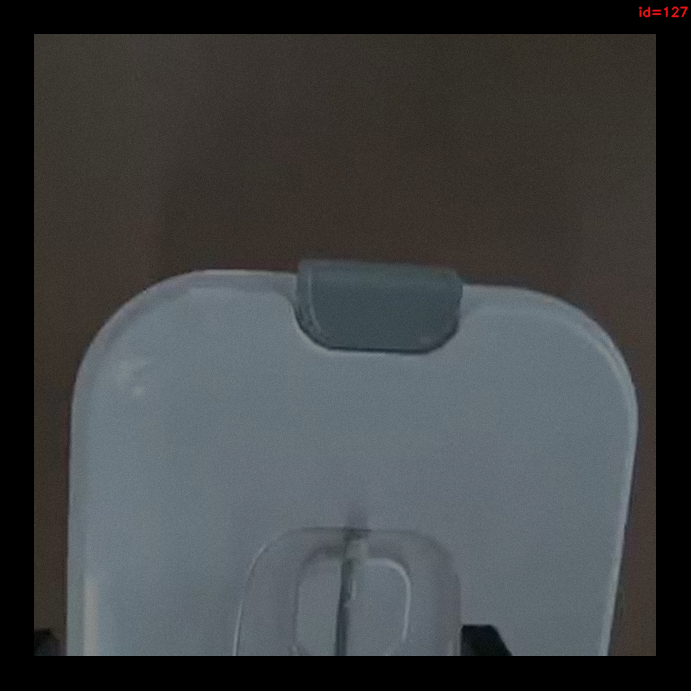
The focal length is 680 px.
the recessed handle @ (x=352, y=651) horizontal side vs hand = Right
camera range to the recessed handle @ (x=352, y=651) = 11.6 inches
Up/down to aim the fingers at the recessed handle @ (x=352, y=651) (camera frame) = Down
